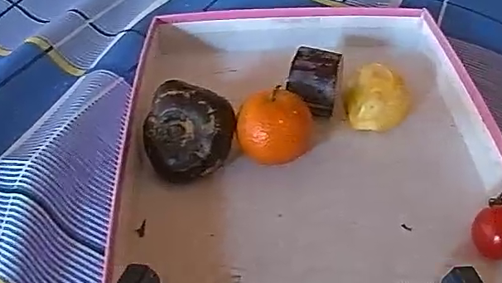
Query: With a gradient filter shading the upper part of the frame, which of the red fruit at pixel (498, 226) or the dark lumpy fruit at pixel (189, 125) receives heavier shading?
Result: the dark lumpy fruit
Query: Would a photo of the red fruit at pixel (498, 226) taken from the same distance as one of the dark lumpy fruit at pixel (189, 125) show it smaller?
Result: yes
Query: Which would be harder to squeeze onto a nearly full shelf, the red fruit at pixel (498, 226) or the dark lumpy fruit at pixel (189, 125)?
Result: the dark lumpy fruit
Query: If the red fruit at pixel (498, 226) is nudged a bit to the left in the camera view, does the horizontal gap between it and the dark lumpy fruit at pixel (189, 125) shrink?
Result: yes
